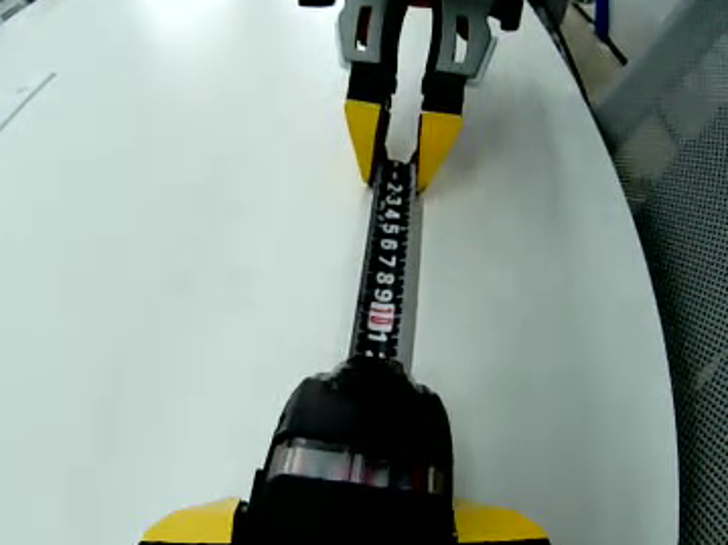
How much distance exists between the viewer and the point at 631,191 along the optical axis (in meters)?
0.288

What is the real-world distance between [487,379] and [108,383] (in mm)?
180

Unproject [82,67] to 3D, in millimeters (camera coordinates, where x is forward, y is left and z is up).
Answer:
(388, 332, 247)

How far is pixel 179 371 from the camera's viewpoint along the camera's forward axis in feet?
0.602

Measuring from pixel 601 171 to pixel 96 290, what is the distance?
33.5cm

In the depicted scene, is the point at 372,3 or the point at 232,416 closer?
the point at 232,416

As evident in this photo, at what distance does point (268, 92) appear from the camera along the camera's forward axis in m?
0.316

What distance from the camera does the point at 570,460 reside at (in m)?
0.160

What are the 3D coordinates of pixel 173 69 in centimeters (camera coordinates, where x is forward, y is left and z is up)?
(35.3, 18.2, 19.7)

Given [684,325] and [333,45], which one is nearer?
[684,325]

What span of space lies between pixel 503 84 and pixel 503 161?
111mm

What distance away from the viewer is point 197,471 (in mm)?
157

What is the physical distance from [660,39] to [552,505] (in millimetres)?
344

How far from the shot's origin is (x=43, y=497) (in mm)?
141

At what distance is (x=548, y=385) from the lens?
18.0 centimetres

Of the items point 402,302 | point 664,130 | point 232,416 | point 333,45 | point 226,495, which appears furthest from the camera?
point 333,45

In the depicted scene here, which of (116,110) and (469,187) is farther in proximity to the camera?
(116,110)

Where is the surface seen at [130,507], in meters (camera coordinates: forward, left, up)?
(0.145, 0.101, -0.100)

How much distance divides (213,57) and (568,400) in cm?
40.4

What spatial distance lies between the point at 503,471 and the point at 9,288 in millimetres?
302

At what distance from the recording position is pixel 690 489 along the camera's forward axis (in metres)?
0.157

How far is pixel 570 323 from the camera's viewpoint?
0.199 metres

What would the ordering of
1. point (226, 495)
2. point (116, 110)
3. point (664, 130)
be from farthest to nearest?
1. point (116, 110)
2. point (664, 130)
3. point (226, 495)
